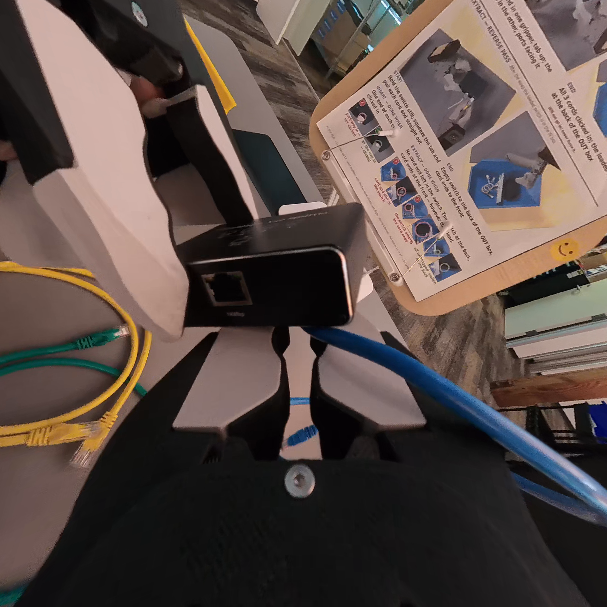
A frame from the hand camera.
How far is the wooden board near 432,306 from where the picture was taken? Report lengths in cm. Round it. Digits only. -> 35
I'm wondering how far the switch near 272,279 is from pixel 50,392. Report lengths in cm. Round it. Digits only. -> 24
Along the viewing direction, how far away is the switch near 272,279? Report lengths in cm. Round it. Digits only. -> 8
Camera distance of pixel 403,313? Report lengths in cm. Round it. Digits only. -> 209
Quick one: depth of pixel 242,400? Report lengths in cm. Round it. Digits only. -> 7
